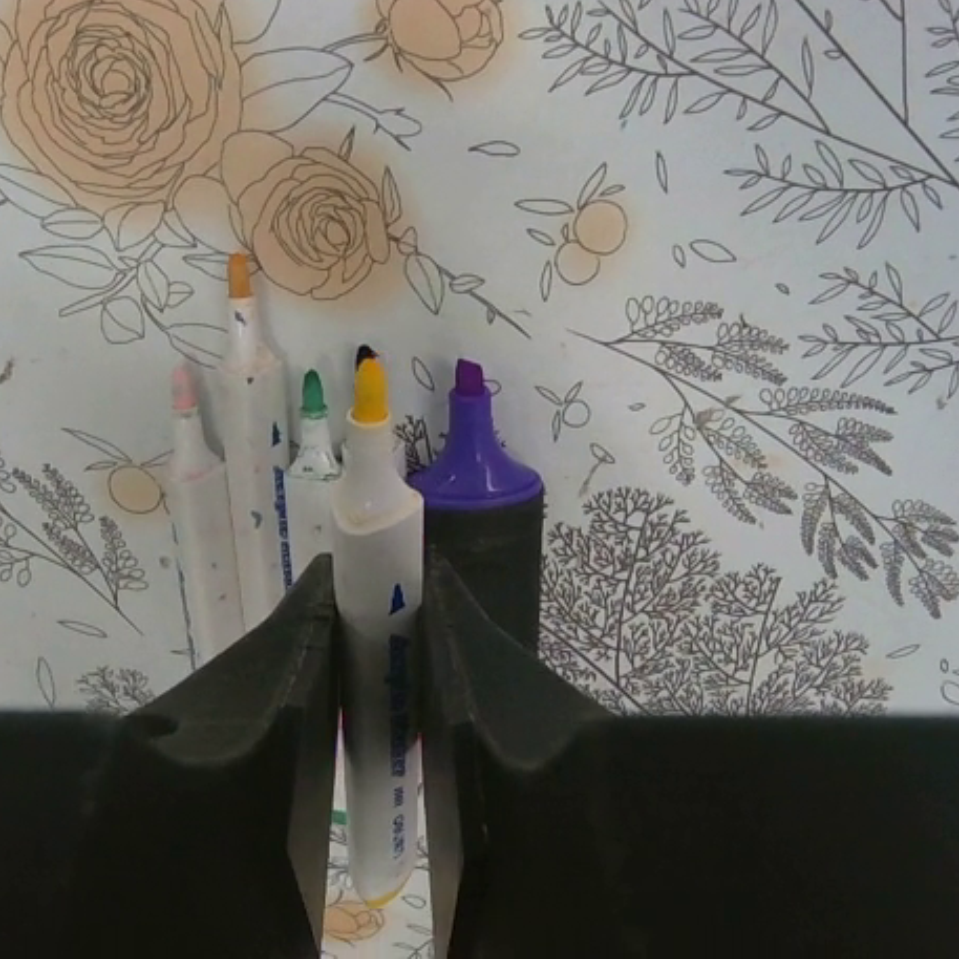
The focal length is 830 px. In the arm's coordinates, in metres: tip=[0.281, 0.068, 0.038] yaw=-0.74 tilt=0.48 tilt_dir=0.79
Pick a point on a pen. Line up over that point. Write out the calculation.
Pen: pixel (254, 443)
Going straight down, the gripper lands at: (381, 570)
Gap right in the image ≈ -0.025 m
Gap up in the image ≈ 0.018 m
Image right, in the arm's axes = (cos(yaw), sin(yaw)) = (cos(-0.74), sin(-0.74)) = (0.738, -0.674)
Image up, in the arm's axes = (-sin(yaw), cos(yaw)) = (0.674, 0.738)
Move = gap right * image right + gap up * image up = -0.025 * (0.738, -0.674) + 0.018 * (0.674, 0.738) = (-0.006, 0.030) m
Target = tip + move = (0.281, 0.068) + (-0.006, 0.030) = (0.275, 0.098) m
Distance to move = sqrt((-0.006)^2 + 0.030^2) = 0.031 m
Already lined up (within 0.02 m)? 0.031 >= 0.02, so no
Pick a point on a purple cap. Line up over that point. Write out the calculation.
Purple cap: pixel (475, 475)
Going straight down, the gripper lands at: (381, 570)
Gap right in the image ≈ 0.018 m
Gap up in the image ≈ 0.013 m
Image right, in the arm's axes = (cos(yaw), sin(yaw)) = (cos(-0.74), sin(-0.74)) = (0.738, -0.674)
Image up, in the arm's axes = (-sin(yaw), cos(yaw)) = (0.674, 0.738)
Move = gap right * image right + gap up * image up = 0.018 * (0.738, -0.674) + 0.013 * (0.674, 0.738) = (0.022, -0.003) m
Target = tip + move = (0.281, 0.068) + (0.022, -0.003) = (0.303, 0.065) m
Distance to move = sqrt(0.022^2 + (-0.003)^2) = 0.022 m
Already lined up (within 0.02 m)? 0.022 >= 0.02, so no
